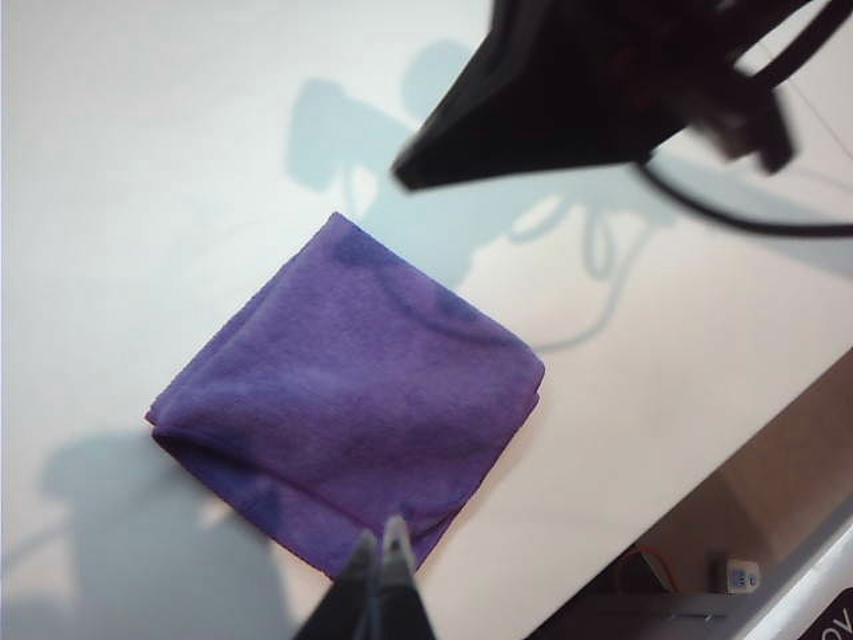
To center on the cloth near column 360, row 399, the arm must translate left.
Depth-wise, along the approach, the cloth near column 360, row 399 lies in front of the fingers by 0.173 meters.
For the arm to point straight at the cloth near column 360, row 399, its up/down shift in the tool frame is 0.095 meters down.
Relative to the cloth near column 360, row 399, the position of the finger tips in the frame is lower.
